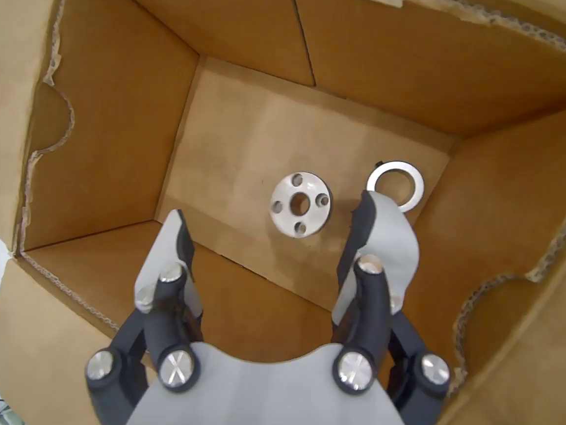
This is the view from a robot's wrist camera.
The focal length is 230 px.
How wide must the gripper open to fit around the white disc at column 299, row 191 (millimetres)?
67 millimetres
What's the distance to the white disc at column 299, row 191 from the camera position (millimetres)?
241 millimetres
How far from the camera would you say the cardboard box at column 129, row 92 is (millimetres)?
207 millimetres
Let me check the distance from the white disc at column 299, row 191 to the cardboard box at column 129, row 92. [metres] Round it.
0.18 metres
